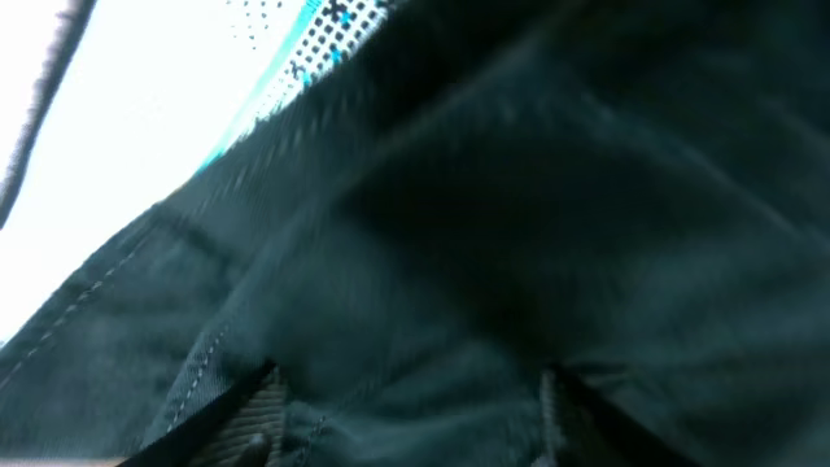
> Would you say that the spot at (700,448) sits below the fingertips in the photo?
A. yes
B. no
A
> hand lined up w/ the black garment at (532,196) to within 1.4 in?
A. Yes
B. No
B
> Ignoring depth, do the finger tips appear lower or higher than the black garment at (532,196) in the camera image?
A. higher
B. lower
B
